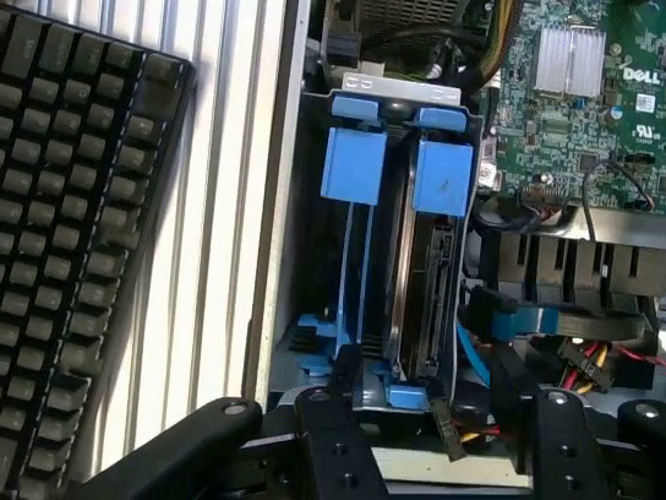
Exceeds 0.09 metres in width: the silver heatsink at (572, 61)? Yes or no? no
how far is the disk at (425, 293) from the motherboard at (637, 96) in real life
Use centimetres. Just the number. 23.7
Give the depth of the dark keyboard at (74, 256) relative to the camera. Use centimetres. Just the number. 29.9
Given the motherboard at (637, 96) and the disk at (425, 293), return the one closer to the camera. disk
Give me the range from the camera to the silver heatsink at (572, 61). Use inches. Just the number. 12.4
